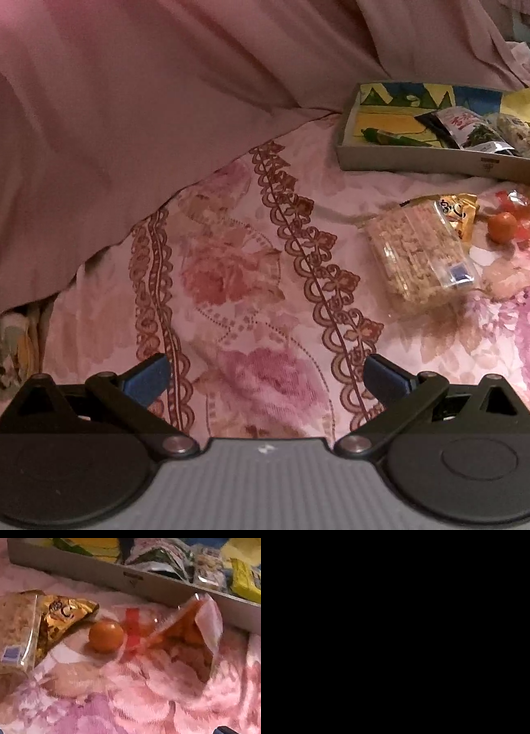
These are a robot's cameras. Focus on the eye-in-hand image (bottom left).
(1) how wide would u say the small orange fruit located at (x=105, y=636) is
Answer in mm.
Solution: 34 mm.
